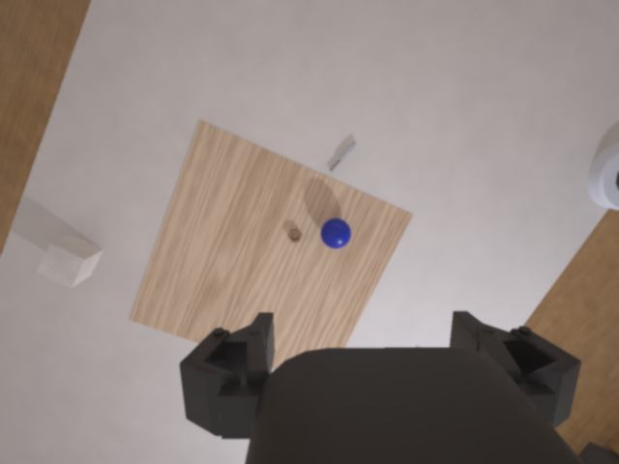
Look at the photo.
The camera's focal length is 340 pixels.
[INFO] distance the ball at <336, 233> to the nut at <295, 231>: 2.3 in
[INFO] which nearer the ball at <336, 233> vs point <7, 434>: the ball at <336, 233>
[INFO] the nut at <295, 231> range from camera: 17.4 in
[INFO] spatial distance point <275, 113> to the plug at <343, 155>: 3.9 in
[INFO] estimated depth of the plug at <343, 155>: 16.7 in
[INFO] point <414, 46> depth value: 15.9 in
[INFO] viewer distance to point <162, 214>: 17.1 in
